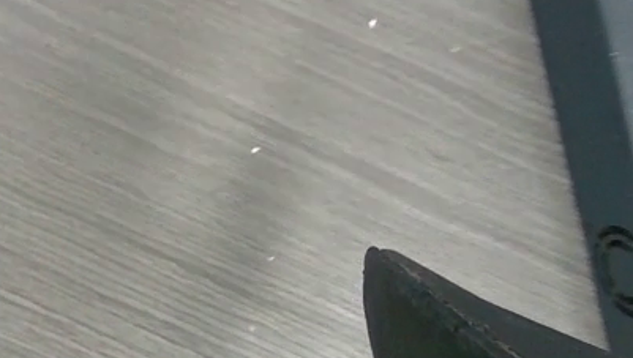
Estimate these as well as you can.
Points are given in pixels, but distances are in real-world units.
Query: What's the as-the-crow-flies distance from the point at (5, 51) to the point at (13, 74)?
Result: About 1.0 cm.
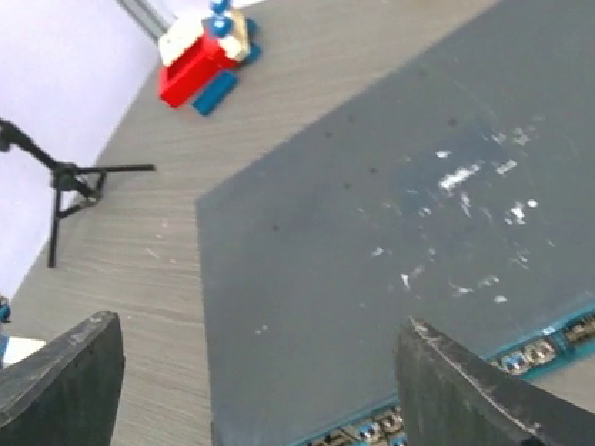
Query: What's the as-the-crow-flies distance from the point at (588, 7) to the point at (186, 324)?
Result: About 41.4 cm.
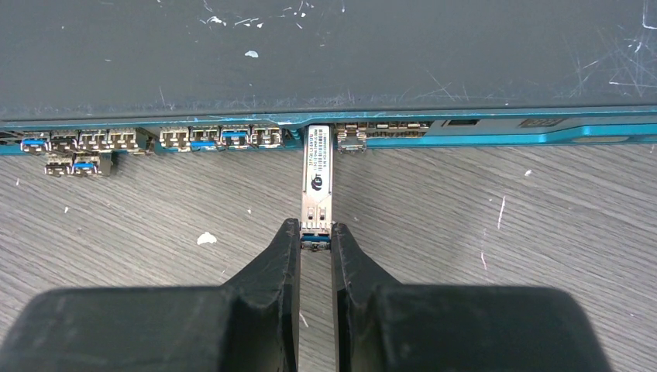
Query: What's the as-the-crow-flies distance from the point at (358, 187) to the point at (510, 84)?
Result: About 8.2 cm.
